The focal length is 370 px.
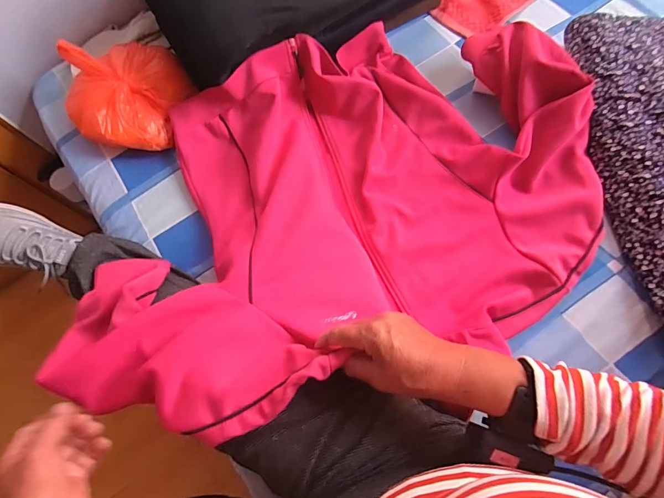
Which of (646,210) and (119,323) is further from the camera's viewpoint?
(646,210)

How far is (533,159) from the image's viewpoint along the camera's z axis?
1.965 ft

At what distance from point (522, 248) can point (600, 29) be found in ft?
1.328

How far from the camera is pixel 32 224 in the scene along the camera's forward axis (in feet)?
1.939

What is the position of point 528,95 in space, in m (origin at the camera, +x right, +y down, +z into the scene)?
(0.320, -0.250, 0.602)

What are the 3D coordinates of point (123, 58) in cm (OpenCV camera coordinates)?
(-36.5, -33.3, 64.6)

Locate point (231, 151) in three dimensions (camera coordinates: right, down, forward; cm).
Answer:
(-17.4, -16.9, 64.2)

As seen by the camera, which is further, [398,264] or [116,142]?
[116,142]

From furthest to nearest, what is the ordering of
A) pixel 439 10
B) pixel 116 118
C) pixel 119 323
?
pixel 439 10
pixel 116 118
pixel 119 323

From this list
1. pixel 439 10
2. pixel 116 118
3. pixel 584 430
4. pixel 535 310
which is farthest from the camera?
pixel 439 10

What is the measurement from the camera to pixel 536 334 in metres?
0.539

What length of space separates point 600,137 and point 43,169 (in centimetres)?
115.9

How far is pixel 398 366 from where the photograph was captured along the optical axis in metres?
0.336

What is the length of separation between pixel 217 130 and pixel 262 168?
0.421 feet

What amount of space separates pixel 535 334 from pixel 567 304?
6.6 centimetres

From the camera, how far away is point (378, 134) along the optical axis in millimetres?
634

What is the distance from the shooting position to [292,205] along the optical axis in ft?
1.815

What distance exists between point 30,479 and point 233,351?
7.93 inches

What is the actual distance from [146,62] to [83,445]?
1.994 feet

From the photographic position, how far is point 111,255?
0.564 m

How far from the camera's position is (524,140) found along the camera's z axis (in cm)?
59.8

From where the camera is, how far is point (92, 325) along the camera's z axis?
481 millimetres

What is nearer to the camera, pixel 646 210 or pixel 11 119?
pixel 646 210
